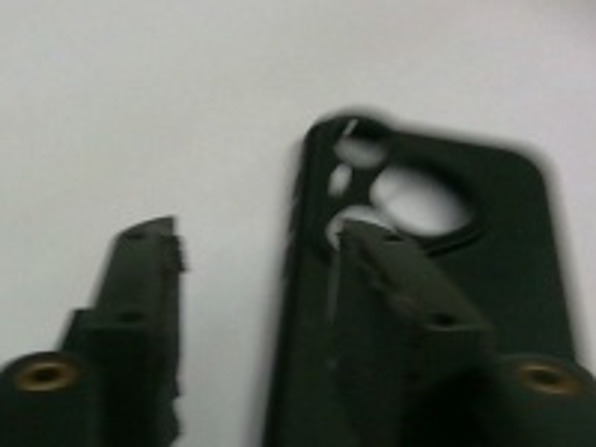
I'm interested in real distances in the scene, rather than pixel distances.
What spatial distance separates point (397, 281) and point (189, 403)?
85 mm

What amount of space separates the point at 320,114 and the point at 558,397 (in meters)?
0.167

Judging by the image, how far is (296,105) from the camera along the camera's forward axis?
23.1 centimetres

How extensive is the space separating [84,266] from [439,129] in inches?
5.14

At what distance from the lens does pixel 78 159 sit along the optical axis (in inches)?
7.79

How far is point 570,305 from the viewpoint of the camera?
184 mm

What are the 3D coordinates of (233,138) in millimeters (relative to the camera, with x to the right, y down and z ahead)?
(-22, -28, 216)

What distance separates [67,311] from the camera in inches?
6.43

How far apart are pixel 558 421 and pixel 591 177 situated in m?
0.180

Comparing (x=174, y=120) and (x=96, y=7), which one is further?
(x=96, y=7)

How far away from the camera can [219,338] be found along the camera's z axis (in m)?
0.167

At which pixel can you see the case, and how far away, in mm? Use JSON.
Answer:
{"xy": [445, 195], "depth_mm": 214}

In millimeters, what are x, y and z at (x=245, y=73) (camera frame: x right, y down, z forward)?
(-20, -55, 238)

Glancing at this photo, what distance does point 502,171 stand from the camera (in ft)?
0.692

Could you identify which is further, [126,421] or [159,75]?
[159,75]

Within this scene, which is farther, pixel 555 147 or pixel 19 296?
pixel 555 147

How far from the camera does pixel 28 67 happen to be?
222 mm

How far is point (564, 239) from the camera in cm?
21.1
